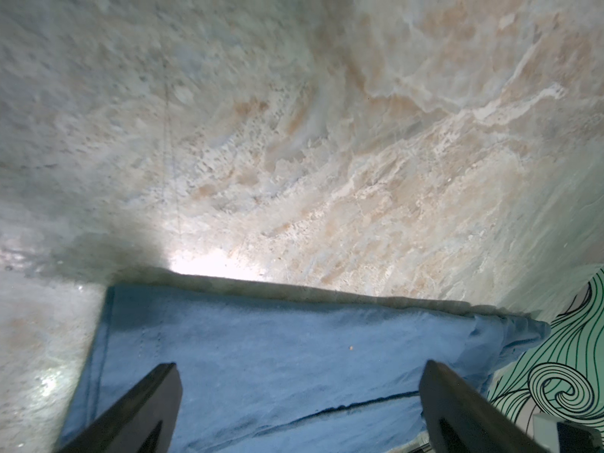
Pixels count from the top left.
- quick q: the spot at pixel (226, 162) farther from cam than the spot at pixel (404, 287)?
- Nope
- Would you say the spot at pixel (458, 295) lies more than 10 centimetres from where the camera is?
- Yep
- What's the length of the vector from the spot at pixel (175, 132) to the spot at pixel (244, 274)?
- Around 6.7 centimetres
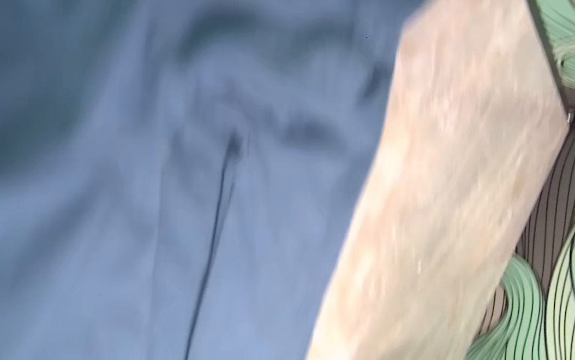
- quick q: the spot at pixel (433, 9) farther from cam than the spot at pixel (482, 28)?
- Nope
- Would you say the spot at pixel (34, 11) lies more than 9 centimetres from where the camera is?
- Yep
- What's the length of the vector from the spot at pixel (335, 68) to the spot at pixel (34, 11)?
- Around 14.3 centimetres
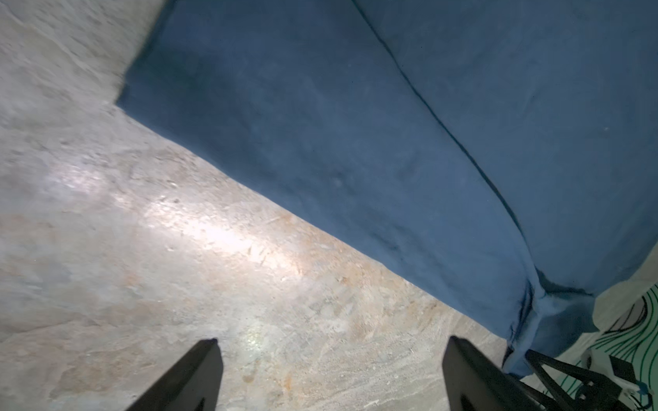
- quick q: the spot at pixel (170, 277) farther from cam than the spot at pixel (63, 120)?
- Yep
- Would you say the spot at pixel (173, 29) lies more than 30 centimetres from where the camera is?
- Nope
- What's the length of the vector from the spot at pixel (309, 120) to the spot at pixel (63, 120)?
- Around 11.8 centimetres
